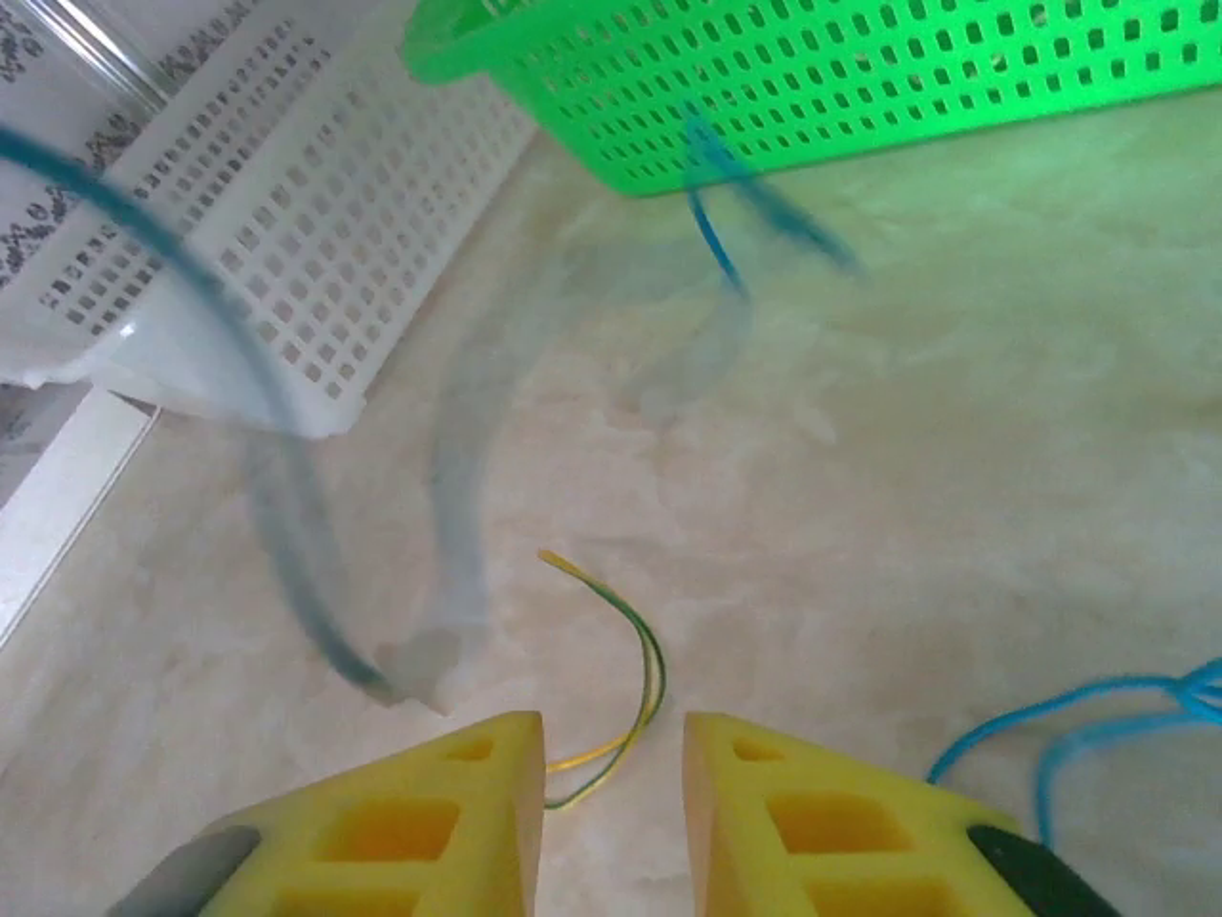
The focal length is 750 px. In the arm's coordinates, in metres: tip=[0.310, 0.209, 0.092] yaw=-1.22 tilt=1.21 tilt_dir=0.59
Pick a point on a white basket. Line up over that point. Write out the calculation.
White basket: at (316, 172)
Where the gripper would land: (833, 870)
Gap right in the image ≈ -0.124 m
Gap up in the image ≈ 0.236 m
Image right, in the arm's axes = (cos(yaw), sin(yaw)) = (cos(-1.22), sin(-1.22)) = (0.344, -0.939)
Image up, in the arm's axes = (-sin(yaw), cos(yaw)) = (0.939, 0.344)
Move = gap right × image right + gap up × image up = -0.124 × (0.344, -0.939) + 0.236 × (0.939, 0.344) = (0.179, 0.198) m
Target = tip + move = (0.310, 0.209) + (0.179, 0.198) = (0.489, 0.407) m
Distance to move = √(0.179² + 0.198²) = 0.267 m
Lined up before moving (within 0.02 m)? 0.267 ≥ 0.02, so no
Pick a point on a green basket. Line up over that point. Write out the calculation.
Green basket: at (799, 81)
Where the gripper would land: (833, 870)
Gap right in the image ≈ 0.046 m, ignoring height (the point only appears left of the landing spot because of the viewpoint)
Gap up in the image ≈ 0.198 m
Image right, in the arm's axes = (cos(yaw), sin(yaw)) = (cos(-1.22), sin(-1.22)) = (0.344, -0.939)
Image up, in the arm's axes = (-sin(yaw), cos(yaw)) = (0.939, 0.344)
Move = gap right × image right + gap up × image up = 0.046 × (0.344, -0.939) + 0.198 × (0.939, 0.344) = (0.202, 0.025) m
Target = tip + move = (0.310, 0.209) + (0.202, 0.025) = (0.512, 0.234) m
Distance to move = √(0.202² + 0.025²) = 0.204 m
Lined up before moving (within 0.02 m)? 0.204 ≥ 0.02, so no
